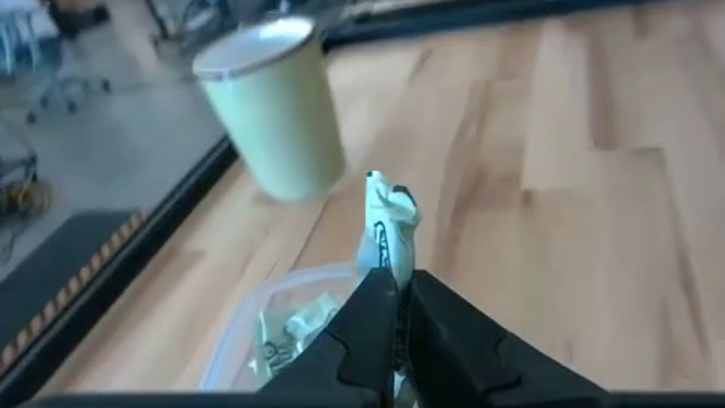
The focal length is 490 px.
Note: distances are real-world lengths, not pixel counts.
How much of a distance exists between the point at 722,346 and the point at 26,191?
3.235m

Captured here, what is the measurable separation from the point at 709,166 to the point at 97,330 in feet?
1.349

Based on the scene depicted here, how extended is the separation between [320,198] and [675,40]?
1.143 feet

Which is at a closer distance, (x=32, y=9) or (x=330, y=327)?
(x=330, y=327)

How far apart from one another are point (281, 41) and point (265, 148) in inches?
3.06

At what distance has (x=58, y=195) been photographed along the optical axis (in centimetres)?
263.6

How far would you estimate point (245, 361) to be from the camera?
275 mm

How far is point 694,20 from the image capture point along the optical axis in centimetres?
45.7

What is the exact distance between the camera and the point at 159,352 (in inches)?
11.74

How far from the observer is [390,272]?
0.104 m

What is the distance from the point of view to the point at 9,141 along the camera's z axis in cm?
312.7

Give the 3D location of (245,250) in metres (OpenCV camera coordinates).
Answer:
(-0.086, 0.034, 0.358)

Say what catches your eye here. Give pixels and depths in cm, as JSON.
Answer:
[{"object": "thin sachet", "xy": [388, 224], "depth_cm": 11.0}]

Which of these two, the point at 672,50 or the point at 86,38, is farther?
the point at 86,38

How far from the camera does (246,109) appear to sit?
342 millimetres

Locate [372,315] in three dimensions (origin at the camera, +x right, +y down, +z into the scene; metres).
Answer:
(0.002, 0.018, 0.081)

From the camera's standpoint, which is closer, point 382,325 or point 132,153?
point 382,325

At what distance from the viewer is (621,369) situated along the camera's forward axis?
217 mm
